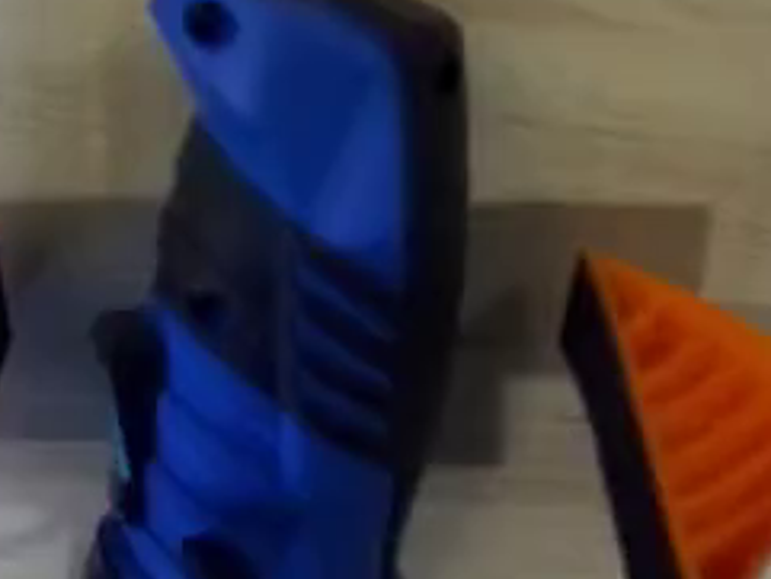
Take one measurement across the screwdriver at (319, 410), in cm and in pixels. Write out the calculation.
True size ≈ 5.1 cm
Opposite edges: (111, 378), (433, 428)
Apparent size = √((433 - 111)² + (428 - 378)²) = 326 px
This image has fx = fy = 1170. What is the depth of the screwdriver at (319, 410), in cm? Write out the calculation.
Depth = focal length · true size / apparent size = 1170 · 5.1 / 326 = 18.3 cm
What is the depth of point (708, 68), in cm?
19.8
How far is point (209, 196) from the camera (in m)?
0.17
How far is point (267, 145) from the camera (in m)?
0.16
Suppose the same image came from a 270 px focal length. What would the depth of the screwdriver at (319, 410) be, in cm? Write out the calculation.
Depth = focal length · true size / apparent size = 270 · 5.1 / 326 = 4.2 cm
